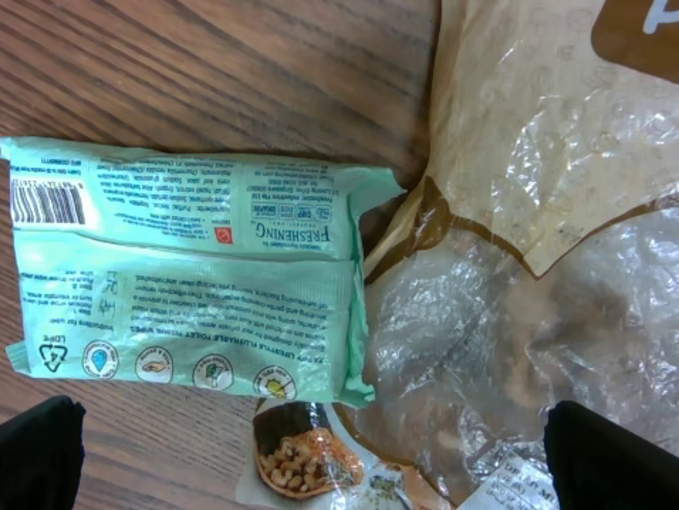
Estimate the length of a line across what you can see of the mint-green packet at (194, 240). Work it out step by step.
Actual span ~ 6.8 cm
Endpoints: (182, 384), (202, 155)
Span in the image = sqrt((202 - 182)**2 + (384 - 155)**2) = 230 px
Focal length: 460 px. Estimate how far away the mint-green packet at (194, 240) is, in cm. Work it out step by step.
Distance = focal length * actual span / span in the image = 460 * 6.8 / 230 = 13.6 cm
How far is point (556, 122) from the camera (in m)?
0.104
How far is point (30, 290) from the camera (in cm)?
14.4
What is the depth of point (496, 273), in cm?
11.9
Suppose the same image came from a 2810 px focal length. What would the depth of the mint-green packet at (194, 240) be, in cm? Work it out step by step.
Distance = focal length * actual span / span in the image = 2810 * 6.8 / 230 = 83.1 cm
